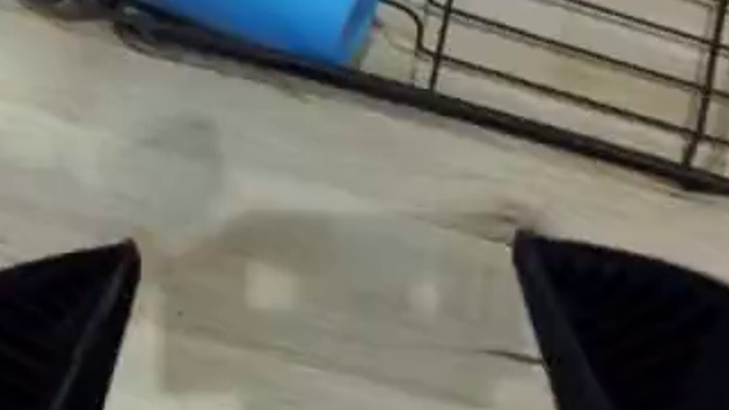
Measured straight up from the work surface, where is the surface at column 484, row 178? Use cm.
Its height is 0.0 centimeters.
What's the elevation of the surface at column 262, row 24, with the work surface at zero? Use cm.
It's 9.3 centimeters up.
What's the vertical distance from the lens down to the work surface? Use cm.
The camera is at 44.4 centimeters.
